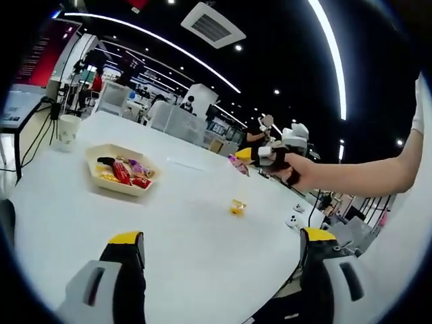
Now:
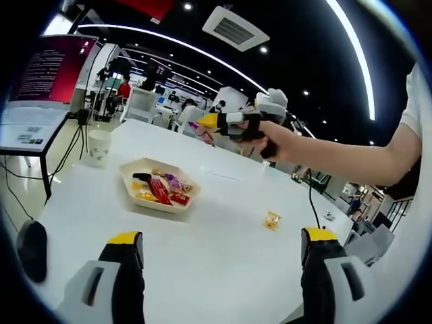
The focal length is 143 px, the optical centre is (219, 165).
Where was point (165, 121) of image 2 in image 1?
[134, 115]
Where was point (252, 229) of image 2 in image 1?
[216, 215]
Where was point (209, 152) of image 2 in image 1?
[176, 146]
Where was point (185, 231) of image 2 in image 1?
[145, 212]
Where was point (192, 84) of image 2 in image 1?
[163, 80]
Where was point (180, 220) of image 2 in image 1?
[141, 202]
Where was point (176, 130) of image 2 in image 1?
[145, 124]
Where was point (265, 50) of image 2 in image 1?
[240, 49]
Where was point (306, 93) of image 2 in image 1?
[277, 92]
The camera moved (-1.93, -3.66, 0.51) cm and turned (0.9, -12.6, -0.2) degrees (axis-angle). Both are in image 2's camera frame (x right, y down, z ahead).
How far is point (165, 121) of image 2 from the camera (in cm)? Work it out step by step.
Match in image 1: (134, 115)
Lens distortion: too large to triangulate
Depth by eye ≈ 251.3 cm
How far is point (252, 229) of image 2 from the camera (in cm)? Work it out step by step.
Match in image 1: (216, 215)
Lens distortion: too large to triangulate
Depth by eye ≈ 36.0 cm
